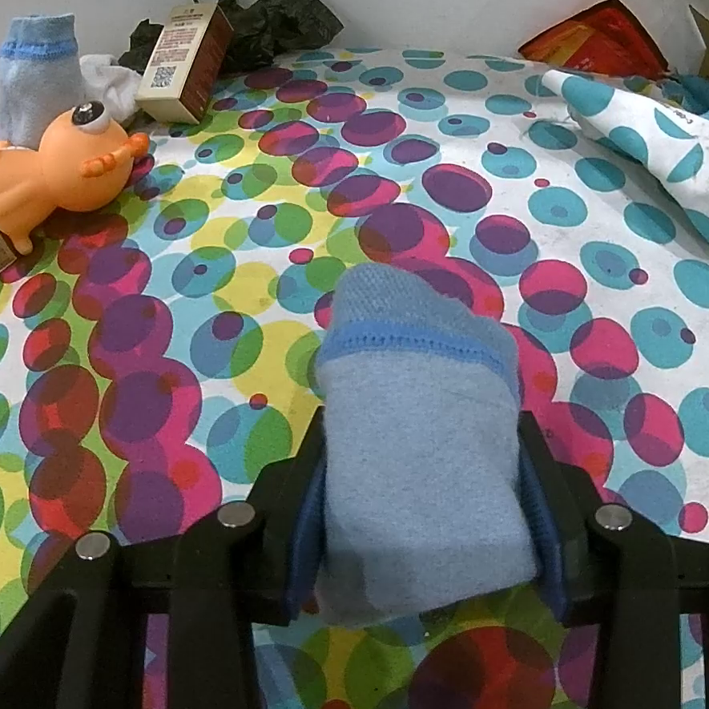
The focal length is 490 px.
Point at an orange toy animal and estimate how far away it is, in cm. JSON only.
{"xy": [79, 165], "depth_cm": 15.5}
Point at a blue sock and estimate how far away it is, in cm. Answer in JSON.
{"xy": [427, 527], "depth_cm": 7.8}
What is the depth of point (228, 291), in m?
0.16
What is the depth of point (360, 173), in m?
0.20
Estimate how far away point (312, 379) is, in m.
0.14
